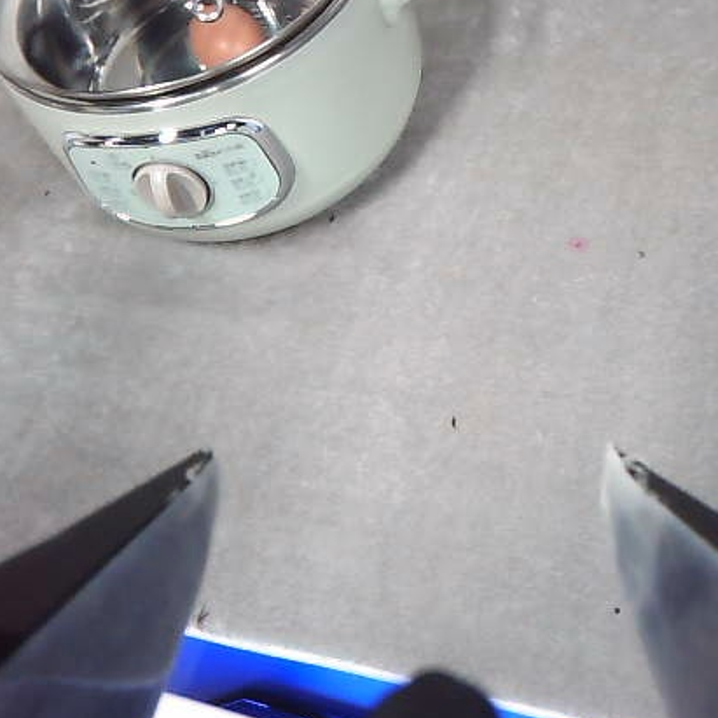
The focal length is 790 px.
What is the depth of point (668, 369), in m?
0.42
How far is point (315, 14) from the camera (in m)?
0.40
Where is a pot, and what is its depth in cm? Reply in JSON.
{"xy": [163, 102], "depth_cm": 38.4}
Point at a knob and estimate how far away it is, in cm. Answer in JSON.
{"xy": [172, 189], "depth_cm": 41.4}
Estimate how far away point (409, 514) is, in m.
0.41
